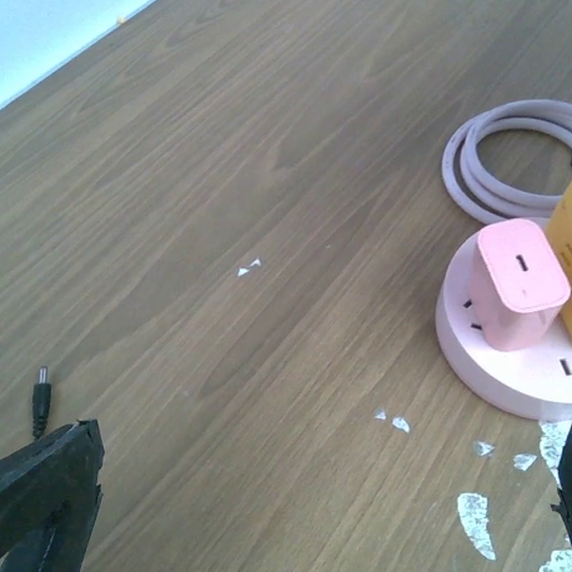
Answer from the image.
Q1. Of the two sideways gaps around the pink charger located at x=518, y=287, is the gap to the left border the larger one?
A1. Yes.

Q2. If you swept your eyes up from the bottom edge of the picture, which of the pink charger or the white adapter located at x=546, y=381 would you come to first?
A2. The white adapter.

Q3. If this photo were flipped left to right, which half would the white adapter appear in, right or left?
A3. Left.

